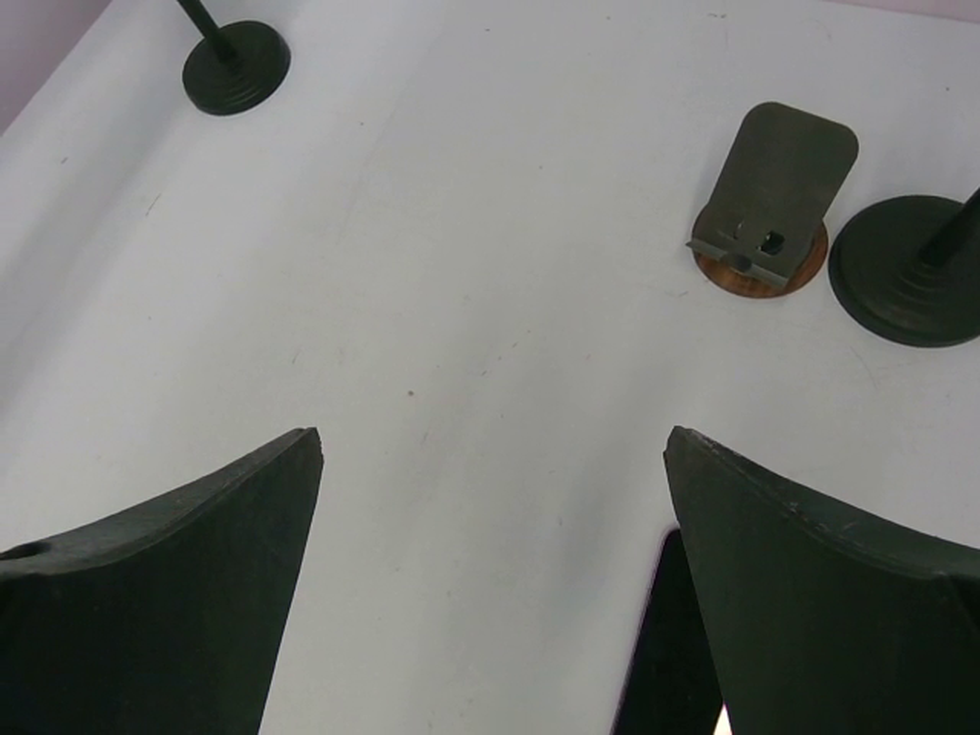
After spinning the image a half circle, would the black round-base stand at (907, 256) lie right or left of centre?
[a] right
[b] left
b
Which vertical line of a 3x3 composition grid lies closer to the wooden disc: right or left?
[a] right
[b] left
a
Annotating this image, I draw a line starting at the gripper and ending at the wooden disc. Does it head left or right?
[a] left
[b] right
b
